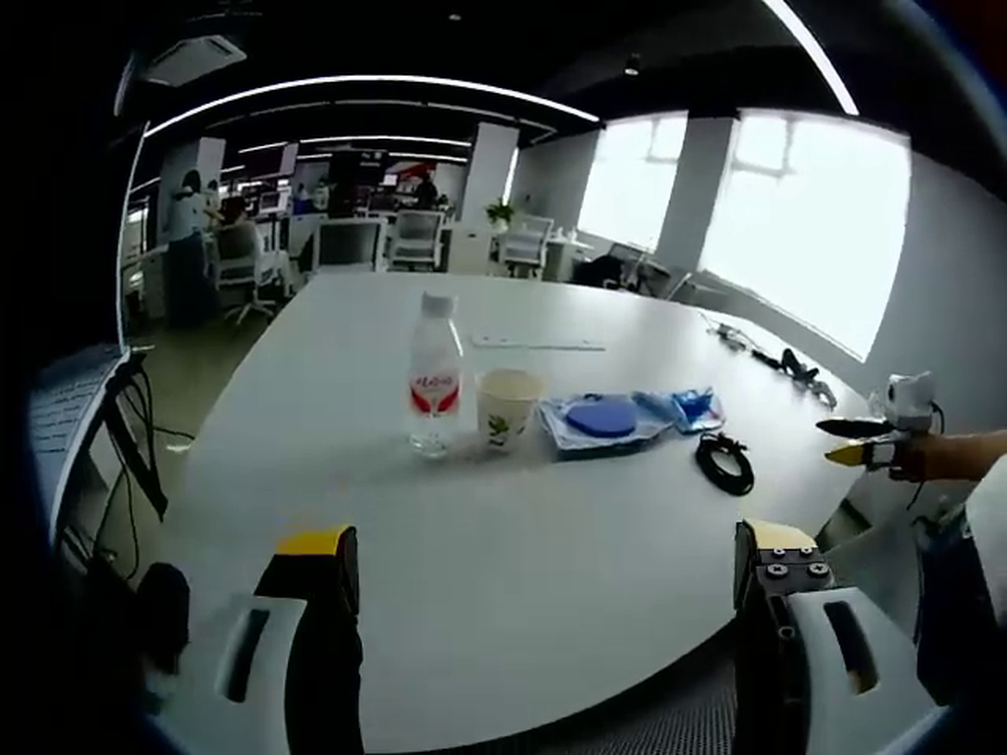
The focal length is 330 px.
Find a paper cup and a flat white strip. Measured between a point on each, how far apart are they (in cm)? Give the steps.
Paper cup: pixel (507, 408), depth ≈ 33.9 cm
Flat white strip: pixel (535, 342), depth ≈ 69.2 cm
Difference across the image ≈ 11.9 cm
Depth difference = 69.2 - 33.9 = 35.3 cm
Total distance = √(difference across the image² + depth difference²) = √(11.9² + 35.3²) = 37.3 cm
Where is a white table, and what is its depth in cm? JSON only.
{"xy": [520, 552], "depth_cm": 26.8}
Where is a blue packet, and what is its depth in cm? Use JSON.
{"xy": [685, 408], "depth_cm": 51.5}
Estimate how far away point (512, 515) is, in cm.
30.4
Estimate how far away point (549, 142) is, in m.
4.741
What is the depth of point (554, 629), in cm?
20.7
